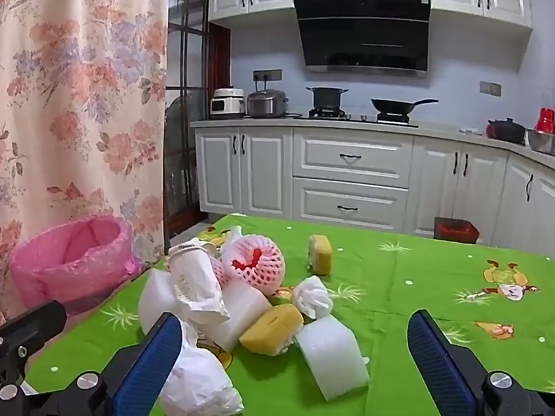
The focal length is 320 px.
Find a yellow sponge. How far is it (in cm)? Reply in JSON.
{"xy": [278, 325], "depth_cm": 33.4}
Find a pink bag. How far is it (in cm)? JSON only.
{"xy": [74, 263], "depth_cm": 37.9}
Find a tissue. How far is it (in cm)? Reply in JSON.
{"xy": [312, 298], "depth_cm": 39.9}
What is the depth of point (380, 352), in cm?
34.7
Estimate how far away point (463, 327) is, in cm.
37.5
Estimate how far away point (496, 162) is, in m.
1.53
